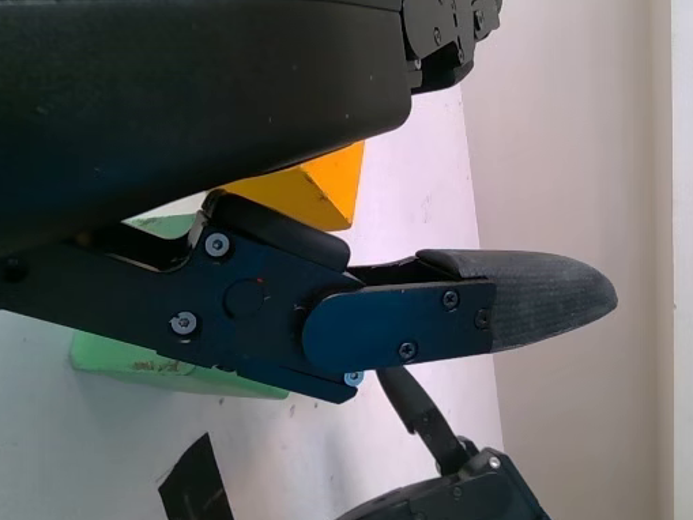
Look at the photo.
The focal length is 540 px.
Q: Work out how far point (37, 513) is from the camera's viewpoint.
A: about 14.4 centimetres
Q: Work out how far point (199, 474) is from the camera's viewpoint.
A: about 20.1 centimetres
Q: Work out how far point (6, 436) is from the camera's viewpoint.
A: about 13.8 centimetres
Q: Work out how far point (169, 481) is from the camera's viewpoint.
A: about 18.7 centimetres
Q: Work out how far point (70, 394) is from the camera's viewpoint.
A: about 15.4 centimetres
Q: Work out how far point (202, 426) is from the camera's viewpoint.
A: about 20.5 centimetres
